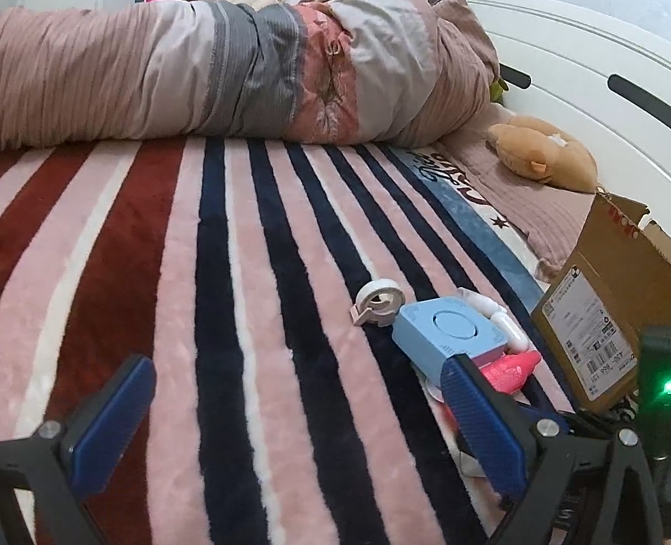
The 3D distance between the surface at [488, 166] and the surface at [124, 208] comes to 64.8 centimeters.
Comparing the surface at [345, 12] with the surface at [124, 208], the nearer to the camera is the surface at [124, 208].
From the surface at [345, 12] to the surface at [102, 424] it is 63.1 centimeters.
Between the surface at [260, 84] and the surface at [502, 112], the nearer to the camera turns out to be the surface at [260, 84].
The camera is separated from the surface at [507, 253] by 46.3 centimeters.
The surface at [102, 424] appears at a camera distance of 6.4 centimeters.
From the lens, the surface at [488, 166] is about 62.3 centimeters away.
